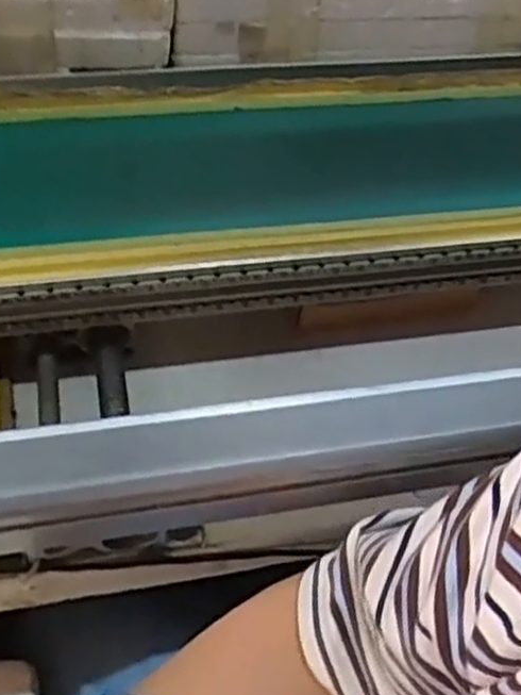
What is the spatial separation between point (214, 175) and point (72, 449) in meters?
0.250

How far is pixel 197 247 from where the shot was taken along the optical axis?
49.9 cm

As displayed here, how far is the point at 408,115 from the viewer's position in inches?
24.99

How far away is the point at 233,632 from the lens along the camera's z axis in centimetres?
41.6

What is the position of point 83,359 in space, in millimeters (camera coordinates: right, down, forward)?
(-135, 8, 560)

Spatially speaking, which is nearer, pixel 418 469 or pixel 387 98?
pixel 418 469

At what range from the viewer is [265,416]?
43.3 cm

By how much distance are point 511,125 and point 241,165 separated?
0.260 m

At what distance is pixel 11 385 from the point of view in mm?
541

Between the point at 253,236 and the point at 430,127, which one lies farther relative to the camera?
the point at 430,127

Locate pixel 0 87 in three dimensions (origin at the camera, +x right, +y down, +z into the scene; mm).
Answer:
(-207, -206, 557)

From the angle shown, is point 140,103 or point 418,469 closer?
point 418,469

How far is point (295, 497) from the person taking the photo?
0.445 meters

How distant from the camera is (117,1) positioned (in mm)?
647

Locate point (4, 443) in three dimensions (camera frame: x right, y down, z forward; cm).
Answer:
(-13.9, 5.1, 39.9)

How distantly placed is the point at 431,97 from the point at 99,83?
297mm

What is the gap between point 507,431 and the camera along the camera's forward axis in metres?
0.452

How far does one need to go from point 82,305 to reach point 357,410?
0.196m

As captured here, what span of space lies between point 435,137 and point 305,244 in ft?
0.601

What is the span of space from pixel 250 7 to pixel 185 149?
21.8 centimetres

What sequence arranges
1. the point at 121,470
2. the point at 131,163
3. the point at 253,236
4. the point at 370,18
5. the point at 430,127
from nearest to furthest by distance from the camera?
the point at 121,470
the point at 253,236
the point at 131,163
the point at 430,127
the point at 370,18

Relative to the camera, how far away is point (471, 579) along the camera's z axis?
1.018 ft

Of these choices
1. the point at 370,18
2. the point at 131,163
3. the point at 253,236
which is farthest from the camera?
the point at 370,18
